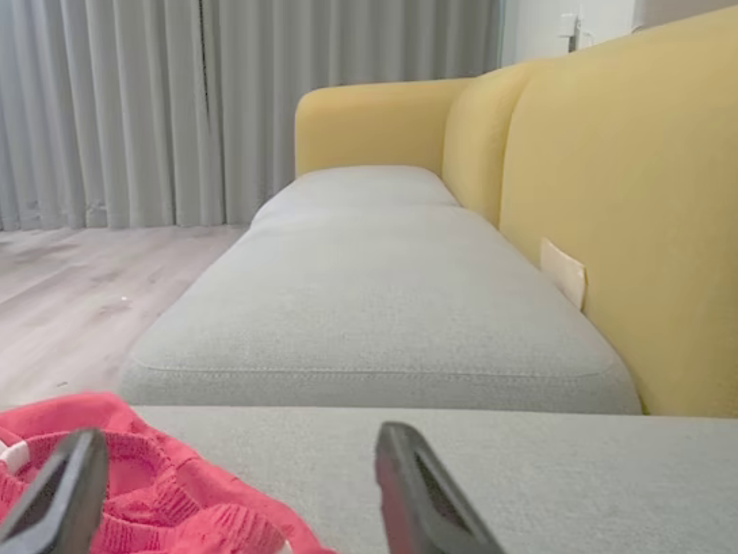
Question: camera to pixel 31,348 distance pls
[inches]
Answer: 68.6in.

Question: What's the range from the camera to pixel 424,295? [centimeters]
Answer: 84.3cm.

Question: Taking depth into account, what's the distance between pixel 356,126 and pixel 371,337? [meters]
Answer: 2.334m.

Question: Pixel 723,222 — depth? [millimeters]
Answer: 650mm.

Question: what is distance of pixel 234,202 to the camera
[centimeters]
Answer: 394.8cm.

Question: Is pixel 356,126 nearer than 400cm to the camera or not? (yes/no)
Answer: Yes.

